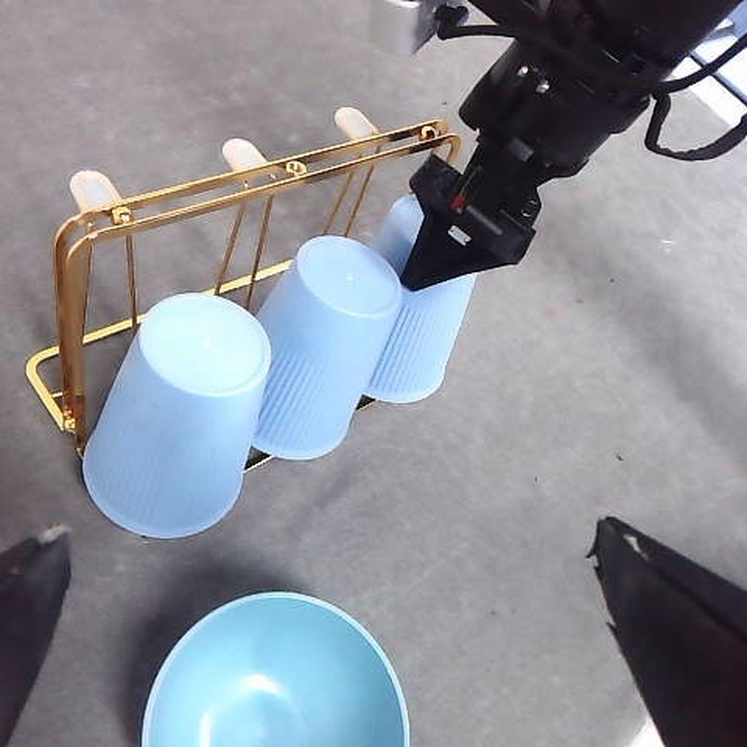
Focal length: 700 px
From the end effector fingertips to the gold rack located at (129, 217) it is 0.213 meters.
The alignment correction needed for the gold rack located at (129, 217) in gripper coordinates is 0.086 meters left and 0.029 meters up.
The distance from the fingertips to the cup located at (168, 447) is 0.199 meters.
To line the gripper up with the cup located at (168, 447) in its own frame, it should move 0.073 meters left and 0.067 meters down.
